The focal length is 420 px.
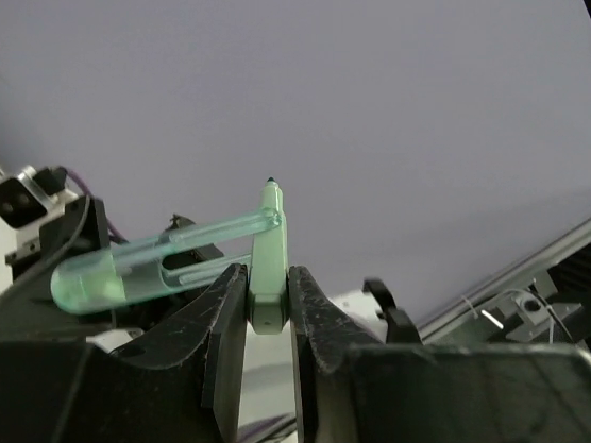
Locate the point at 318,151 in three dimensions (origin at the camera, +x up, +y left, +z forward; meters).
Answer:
(0.119, -0.039, 0.713)

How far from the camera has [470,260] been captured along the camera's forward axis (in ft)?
2.549

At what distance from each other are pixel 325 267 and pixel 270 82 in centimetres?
33.4

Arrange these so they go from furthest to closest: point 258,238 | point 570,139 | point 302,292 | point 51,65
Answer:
point 570,139, point 51,65, point 258,238, point 302,292

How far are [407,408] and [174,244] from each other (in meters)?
0.143

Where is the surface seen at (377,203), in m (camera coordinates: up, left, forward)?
(0.032, -0.145, 0.741)

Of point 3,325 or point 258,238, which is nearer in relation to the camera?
point 258,238

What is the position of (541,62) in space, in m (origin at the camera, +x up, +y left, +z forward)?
(0.272, -0.420, 0.718)

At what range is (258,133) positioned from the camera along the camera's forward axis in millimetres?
700

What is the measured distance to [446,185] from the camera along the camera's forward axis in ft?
2.444

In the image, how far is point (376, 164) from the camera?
72.7 cm

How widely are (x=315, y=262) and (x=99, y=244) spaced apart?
19.57 inches

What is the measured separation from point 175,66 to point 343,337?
2.230ft

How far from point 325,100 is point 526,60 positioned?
351 mm

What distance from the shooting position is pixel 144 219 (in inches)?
27.94

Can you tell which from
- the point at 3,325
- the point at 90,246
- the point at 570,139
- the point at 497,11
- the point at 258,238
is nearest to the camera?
the point at 258,238

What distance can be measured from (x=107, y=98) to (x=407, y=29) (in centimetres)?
50.4

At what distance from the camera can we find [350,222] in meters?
0.744

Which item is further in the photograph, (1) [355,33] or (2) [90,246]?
(1) [355,33]

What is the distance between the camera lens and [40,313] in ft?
0.795

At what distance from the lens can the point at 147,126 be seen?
0.682 metres

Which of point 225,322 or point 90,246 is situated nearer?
point 225,322

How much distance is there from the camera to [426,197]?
74.6 centimetres
